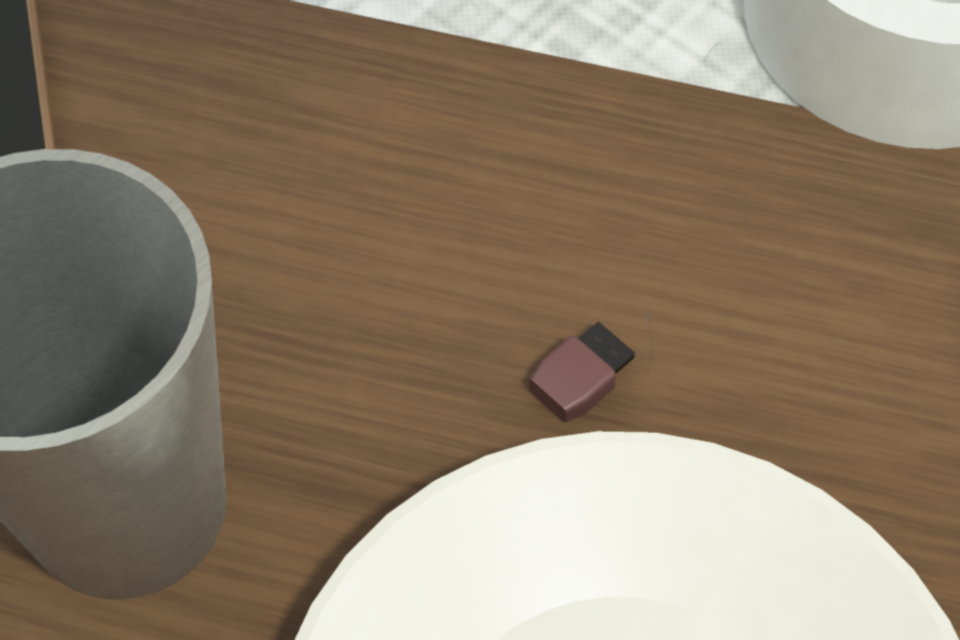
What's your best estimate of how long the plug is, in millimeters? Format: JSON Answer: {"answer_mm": 28}
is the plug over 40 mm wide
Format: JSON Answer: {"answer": false}
